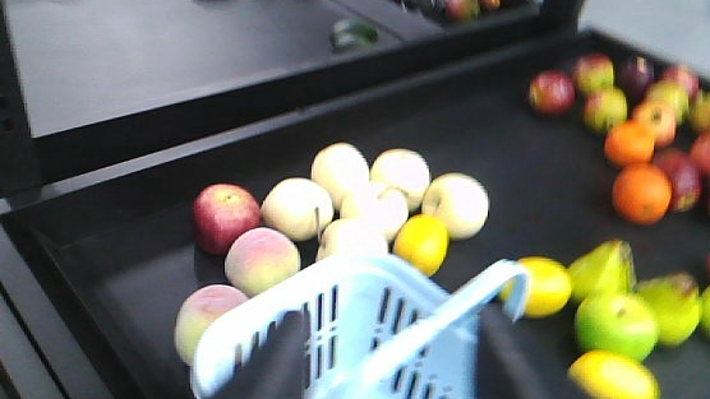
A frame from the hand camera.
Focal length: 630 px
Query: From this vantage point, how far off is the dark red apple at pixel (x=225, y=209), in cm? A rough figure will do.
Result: roughly 73 cm
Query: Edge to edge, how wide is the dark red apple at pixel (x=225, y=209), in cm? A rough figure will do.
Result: roughly 8 cm
